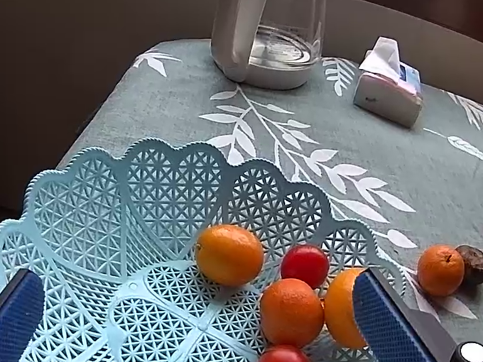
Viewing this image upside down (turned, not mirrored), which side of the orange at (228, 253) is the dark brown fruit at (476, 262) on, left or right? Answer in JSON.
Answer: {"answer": "left"}
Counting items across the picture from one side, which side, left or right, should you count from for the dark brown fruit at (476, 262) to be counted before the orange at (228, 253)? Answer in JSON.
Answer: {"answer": "right"}
